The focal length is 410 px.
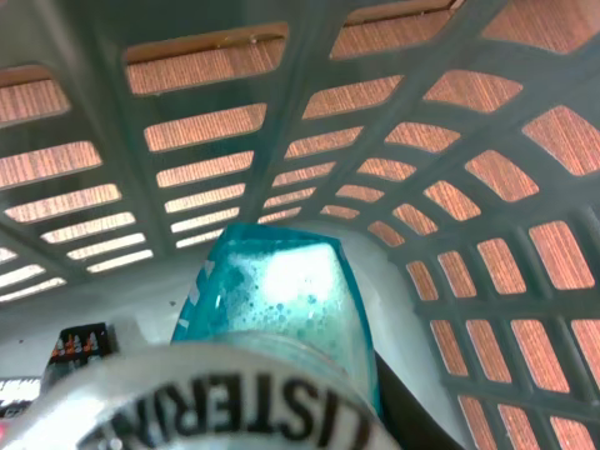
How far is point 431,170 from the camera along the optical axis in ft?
0.476

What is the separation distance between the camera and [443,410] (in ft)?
0.662

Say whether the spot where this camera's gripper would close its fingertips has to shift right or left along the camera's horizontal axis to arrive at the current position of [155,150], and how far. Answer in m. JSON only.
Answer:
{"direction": "left", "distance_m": 0.023}

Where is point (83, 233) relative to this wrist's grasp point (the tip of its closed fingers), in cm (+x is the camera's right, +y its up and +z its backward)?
(-5.7, 3.1, -2.3)

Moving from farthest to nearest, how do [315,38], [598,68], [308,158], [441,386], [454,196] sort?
[441,386] → [454,196] → [308,158] → [598,68] → [315,38]

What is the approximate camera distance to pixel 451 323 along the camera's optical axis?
0.600ft

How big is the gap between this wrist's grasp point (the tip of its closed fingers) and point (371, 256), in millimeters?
123

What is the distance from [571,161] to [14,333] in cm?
21.2

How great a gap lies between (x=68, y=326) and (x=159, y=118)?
13.8 centimetres

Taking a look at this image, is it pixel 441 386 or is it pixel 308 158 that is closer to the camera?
pixel 308 158

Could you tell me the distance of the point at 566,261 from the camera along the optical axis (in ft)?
0.420

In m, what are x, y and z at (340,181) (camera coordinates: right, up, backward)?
(0.015, 0.017, -0.158)

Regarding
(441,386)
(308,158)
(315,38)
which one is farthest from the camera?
(441,386)

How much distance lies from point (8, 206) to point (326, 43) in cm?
7.7

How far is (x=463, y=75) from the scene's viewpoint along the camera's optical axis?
0.329 ft

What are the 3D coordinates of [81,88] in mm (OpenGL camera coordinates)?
(-34, 21, -60)

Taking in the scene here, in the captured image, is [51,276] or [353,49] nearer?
[353,49]

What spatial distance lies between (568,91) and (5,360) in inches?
8.61

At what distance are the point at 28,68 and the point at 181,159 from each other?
4.5cm

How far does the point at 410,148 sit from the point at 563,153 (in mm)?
41

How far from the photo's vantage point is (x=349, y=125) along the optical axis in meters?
0.111

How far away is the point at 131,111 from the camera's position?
0.231ft

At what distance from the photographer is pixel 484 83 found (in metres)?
0.103

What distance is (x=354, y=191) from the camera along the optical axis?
0.169 m

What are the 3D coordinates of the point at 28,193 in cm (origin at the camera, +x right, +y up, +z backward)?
(-5.9, 0.7, -8.4)

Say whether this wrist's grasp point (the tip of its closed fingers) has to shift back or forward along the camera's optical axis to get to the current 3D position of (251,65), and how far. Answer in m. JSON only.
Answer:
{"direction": "back", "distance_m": 0.024}

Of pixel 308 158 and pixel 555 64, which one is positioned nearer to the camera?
pixel 555 64
